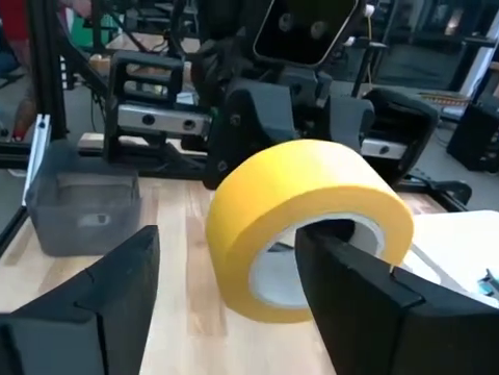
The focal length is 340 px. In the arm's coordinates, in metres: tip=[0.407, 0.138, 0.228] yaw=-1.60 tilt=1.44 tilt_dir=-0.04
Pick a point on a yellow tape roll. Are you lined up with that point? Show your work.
Yellow tape roll: pixel (305, 182)
Spot straight below the gripper: (236, 242)
Offset right in the picture ≈ 0.016 m
Offset up in the picture ≈ -0.008 m (measured parallel to the ground, though from here the point appears above the landing spot)
Picture right, in the arm's axes = (cos(yaw), sin(yaw)) = (cos(-1.60), sin(-1.60)) = (-0.029, -1.000)
Picture up, in the arm's axes = (-sin(yaw), cos(yaw)) = (1.000, -0.029)
Move = offset right × picture right + offset up × picture up = 0.016 × (-0.029, -1.000) + (-0.008) × (1.000, -0.029) = (-0.008, -0.016) m
Target = tip + move = (0.407, 0.138) + (-0.008, -0.016) = (0.399, 0.122) m
Distance to move = √((-0.008)² + (-0.016)²) = 0.018 m
Lined up (within 0.02 m)? 0.018 < 0.02, so yes
